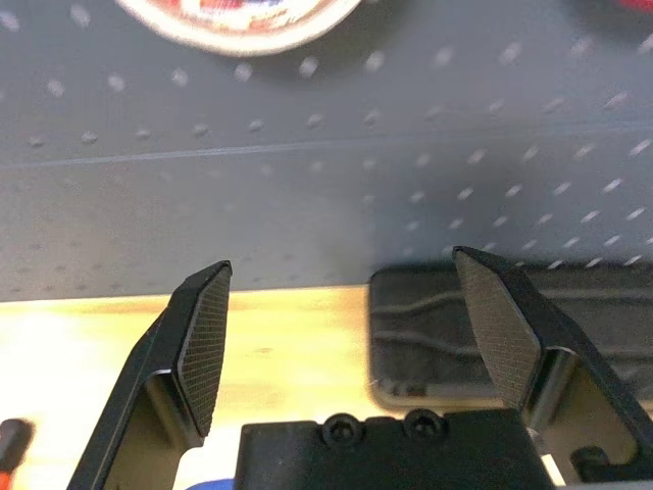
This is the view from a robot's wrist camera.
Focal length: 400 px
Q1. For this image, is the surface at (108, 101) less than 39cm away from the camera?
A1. Yes.

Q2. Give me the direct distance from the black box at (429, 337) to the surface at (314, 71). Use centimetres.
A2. 17.2cm.

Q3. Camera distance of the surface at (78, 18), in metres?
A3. 0.175m.

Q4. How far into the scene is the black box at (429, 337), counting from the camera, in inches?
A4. 10.1in.

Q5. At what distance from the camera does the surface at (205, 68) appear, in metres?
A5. 0.198m.

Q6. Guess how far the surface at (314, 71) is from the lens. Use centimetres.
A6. 20.3cm.

